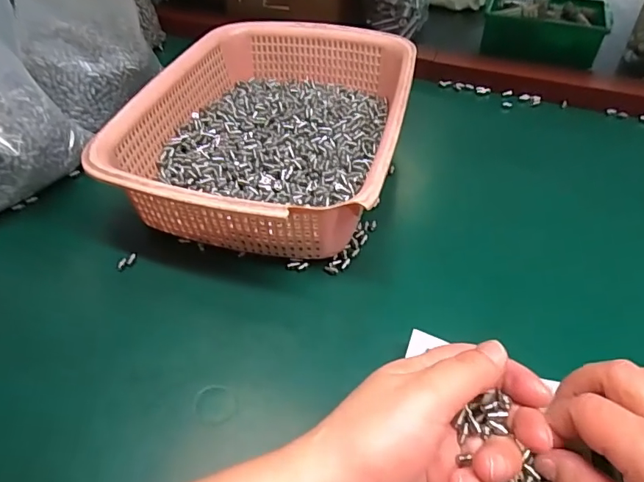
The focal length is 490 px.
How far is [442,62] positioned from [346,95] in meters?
0.149

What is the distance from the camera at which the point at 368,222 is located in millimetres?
400

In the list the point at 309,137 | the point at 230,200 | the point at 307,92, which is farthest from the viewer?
the point at 307,92

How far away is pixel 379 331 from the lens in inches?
13.29

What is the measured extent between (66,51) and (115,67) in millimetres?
44

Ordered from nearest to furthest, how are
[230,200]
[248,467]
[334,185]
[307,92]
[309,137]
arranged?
[248,467] → [230,200] → [334,185] → [309,137] → [307,92]

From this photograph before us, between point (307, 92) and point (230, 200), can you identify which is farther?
point (307, 92)

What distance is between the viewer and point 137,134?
0.392 meters

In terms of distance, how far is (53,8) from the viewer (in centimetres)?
44.5

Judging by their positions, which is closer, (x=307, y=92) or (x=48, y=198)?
(x=48, y=198)

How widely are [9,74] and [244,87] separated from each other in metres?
0.218

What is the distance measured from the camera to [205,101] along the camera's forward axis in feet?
1.621

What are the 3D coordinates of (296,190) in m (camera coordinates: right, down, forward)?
(-0.020, -0.040, 0.390)

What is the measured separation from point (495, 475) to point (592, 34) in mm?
563

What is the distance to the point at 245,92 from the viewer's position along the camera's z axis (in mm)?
516

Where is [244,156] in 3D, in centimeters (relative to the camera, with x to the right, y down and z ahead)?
(-6.5, -7.1, 40.8)

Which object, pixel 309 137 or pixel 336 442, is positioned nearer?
pixel 336 442

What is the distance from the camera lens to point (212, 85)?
1.653 ft

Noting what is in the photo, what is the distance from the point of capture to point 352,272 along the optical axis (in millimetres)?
367

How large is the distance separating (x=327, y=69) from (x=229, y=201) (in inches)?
11.18

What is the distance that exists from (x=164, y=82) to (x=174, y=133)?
4.5cm

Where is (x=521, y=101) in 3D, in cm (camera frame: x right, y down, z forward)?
(22.5, -15.7, 54.7)

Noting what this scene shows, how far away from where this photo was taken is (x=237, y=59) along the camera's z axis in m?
0.526
